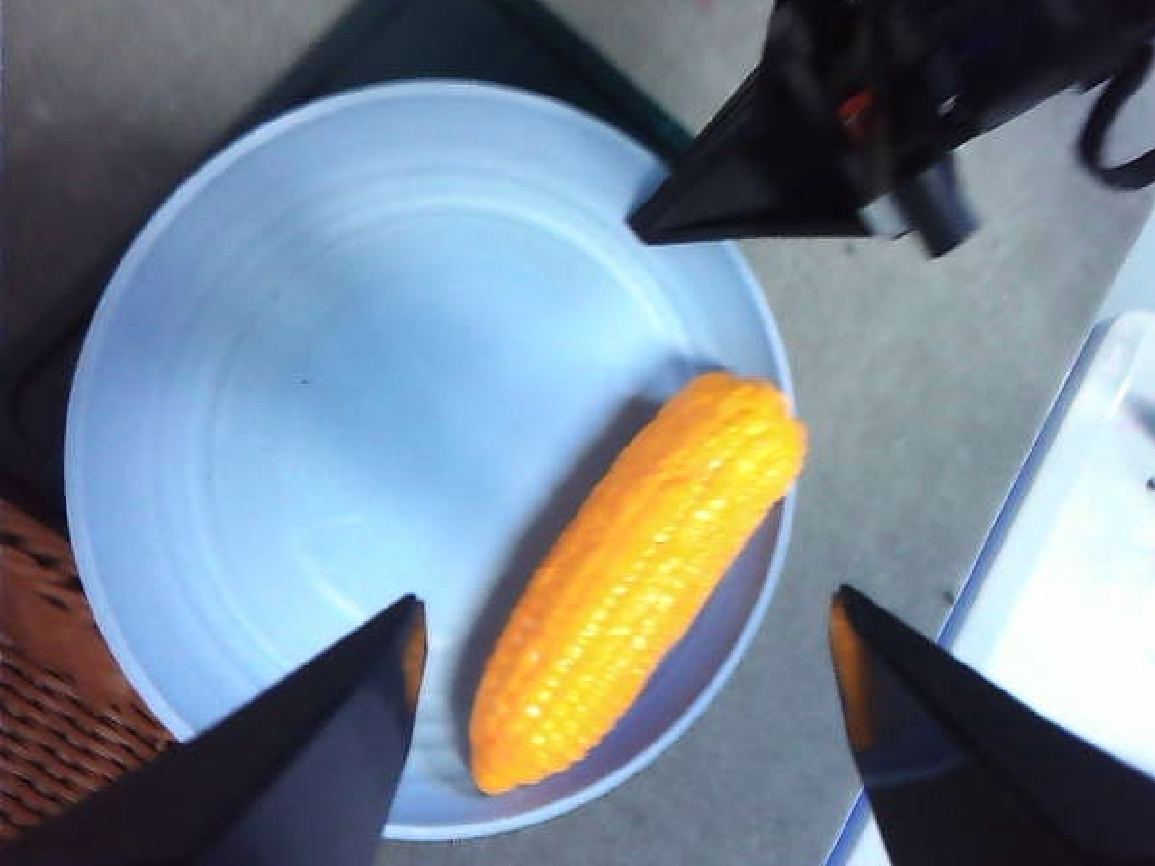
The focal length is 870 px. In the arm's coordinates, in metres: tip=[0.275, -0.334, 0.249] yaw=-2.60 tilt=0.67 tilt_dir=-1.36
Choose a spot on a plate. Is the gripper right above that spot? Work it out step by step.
Plate: pixel (392, 330)
Going straight down, the gripper lands at: (514, 632)
Error right in the image ≈ -0.042 m
Error up in the image ≈ 0.099 m
Image right, in the arm's axes = (cos(yaw), sin(yaw)) = (cos(-2.60), sin(-2.60)) = (-0.857, -0.516)
Image up, in the arm's axes = (-sin(yaw), cos(yaw)) = (0.516, -0.857)
Move = error right * image right + error up * image up = -0.042 * (-0.857, -0.516) + 0.099 * (0.516, -0.857) = (0.087, -0.063) m
New position = tip + move = (0.275, -0.334) + (0.087, -0.063) = (0.362, -0.397) m
Length of the move = sqrt(0.087^2 + (-0.063)^2) = 0.107 m
Lined up (within 0.02 m)? 0.107 >= 0.02, so no
